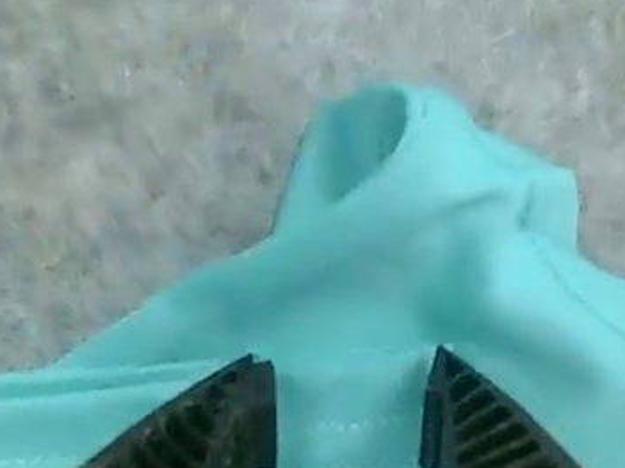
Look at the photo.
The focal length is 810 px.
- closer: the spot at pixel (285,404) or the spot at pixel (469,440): The spot at pixel (469,440)
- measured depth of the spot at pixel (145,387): 5.0 inches
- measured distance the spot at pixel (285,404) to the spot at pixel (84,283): 1.5 inches
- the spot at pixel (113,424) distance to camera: 4.9 inches
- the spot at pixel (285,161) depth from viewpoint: 5.4 inches
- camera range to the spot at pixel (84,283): 5.1 inches
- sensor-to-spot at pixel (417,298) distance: 5.1 inches
